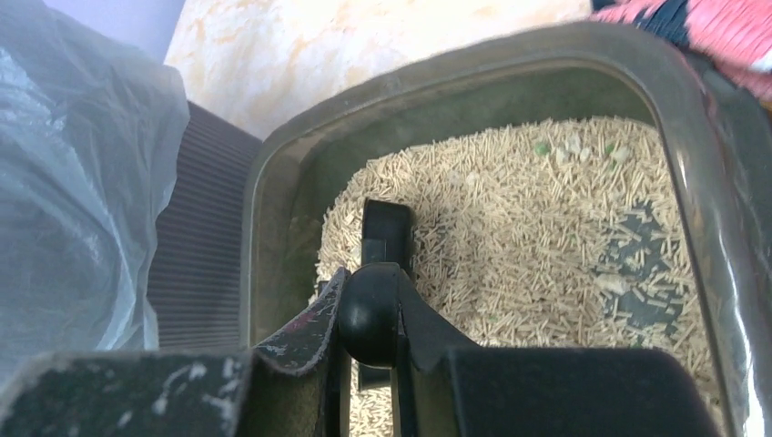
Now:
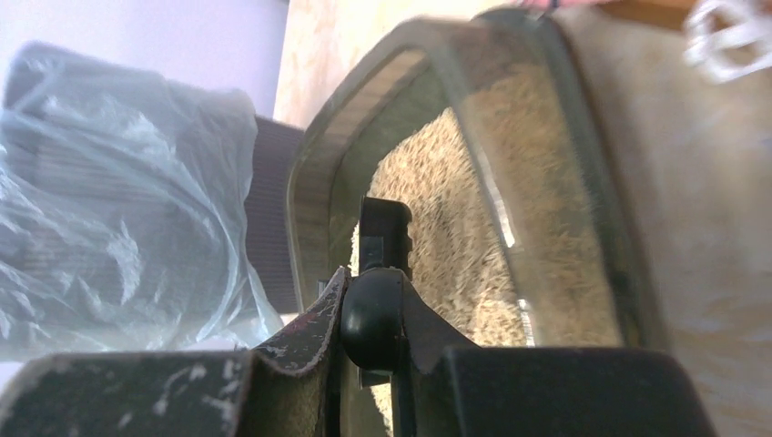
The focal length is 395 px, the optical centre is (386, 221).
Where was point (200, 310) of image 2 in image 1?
hidden
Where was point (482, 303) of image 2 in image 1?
hidden
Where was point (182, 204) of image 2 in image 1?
[55, 209]
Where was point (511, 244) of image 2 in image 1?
hidden
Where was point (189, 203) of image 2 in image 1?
[69, 209]
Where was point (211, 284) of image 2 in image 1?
[80, 333]
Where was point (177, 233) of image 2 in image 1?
[38, 254]
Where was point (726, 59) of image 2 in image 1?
out of view
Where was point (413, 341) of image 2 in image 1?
on the gripper
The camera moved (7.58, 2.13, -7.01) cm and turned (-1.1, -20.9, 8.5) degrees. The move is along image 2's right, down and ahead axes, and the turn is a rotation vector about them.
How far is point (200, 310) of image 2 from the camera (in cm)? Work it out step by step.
Same point in image 1: hidden, so can't triangulate
Estimated depth ≈ 33.5 cm
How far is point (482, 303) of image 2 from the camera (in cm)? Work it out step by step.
Same point in image 1: hidden, so can't triangulate
Estimated depth ≈ 25.5 cm
